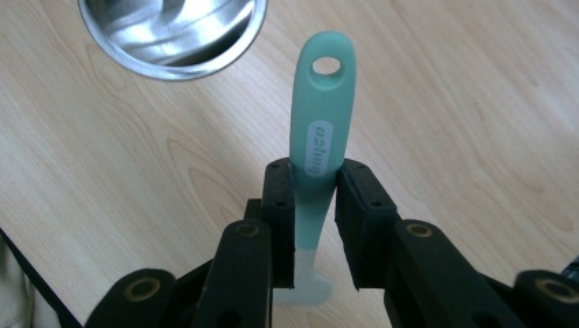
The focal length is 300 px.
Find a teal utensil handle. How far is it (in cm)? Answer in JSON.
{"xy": [322, 101], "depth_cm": 8.4}
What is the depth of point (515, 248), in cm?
25.3
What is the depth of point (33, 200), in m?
0.219
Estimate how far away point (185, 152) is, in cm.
23.3
